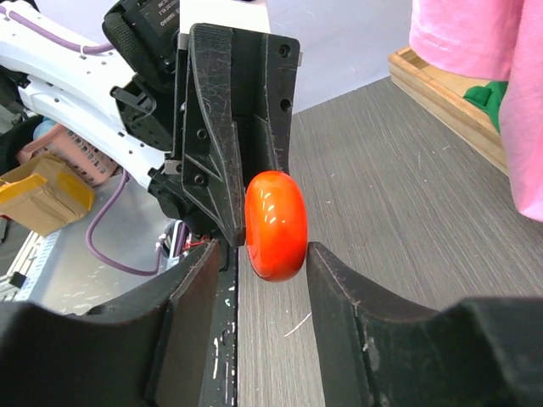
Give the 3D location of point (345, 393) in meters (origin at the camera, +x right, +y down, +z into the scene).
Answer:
(0.019, 0.044, 0.078)

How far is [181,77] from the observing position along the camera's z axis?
20.3cm

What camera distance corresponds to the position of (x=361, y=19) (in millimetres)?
610

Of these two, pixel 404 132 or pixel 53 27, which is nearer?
pixel 53 27

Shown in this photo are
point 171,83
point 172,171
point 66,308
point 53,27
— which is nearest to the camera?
point 172,171

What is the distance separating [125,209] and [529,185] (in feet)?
2.287

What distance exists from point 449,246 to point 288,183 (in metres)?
0.322

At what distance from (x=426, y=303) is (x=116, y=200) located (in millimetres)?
678

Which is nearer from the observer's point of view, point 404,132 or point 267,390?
point 267,390

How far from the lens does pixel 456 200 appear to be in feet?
1.365

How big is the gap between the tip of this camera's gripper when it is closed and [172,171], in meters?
0.105

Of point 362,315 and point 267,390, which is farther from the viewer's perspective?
point 267,390

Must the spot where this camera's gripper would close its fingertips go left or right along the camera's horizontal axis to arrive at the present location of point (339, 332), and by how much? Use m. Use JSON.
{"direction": "right", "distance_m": 0.020}

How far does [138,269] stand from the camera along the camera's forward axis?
581 millimetres

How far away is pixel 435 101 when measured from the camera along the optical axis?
0.502m

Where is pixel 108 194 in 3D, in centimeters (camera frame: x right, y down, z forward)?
(-38.6, -3.1, 80.6)

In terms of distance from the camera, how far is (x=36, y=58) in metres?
0.346

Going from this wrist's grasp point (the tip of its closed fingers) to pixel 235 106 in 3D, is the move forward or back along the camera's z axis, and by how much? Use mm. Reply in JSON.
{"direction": "forward", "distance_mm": 42}

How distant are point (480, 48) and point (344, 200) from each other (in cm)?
28.0

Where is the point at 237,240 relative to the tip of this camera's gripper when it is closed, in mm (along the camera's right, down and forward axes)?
(-12, -2, 12)

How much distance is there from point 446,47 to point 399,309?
0.238 meters

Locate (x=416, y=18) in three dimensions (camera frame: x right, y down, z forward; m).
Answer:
(0.111, -0.141, 0.245)

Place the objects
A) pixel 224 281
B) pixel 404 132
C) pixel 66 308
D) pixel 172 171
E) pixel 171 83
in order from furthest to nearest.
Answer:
pixel 66 308, pixel 404 132, pixel 224 281, pixel 171 83, pixel 172 171

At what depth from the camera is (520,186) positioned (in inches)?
11.59

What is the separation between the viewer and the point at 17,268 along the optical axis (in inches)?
29.80

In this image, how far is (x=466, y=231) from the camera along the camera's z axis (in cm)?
38.6

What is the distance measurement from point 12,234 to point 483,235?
3.510ft
